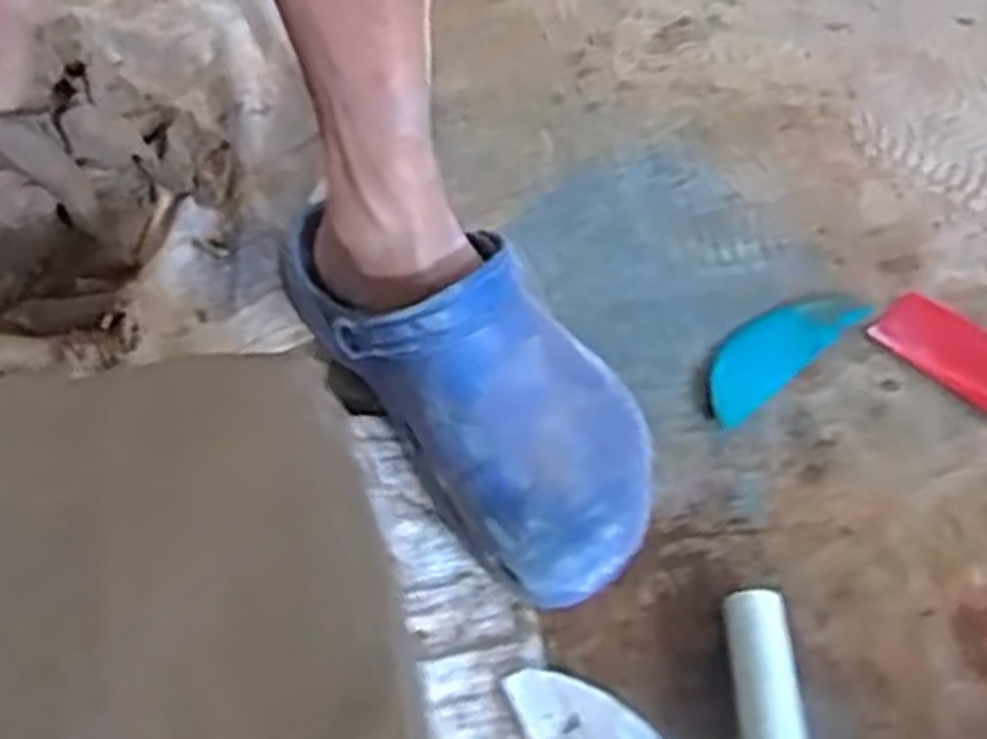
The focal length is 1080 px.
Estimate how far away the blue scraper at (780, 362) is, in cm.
62.2
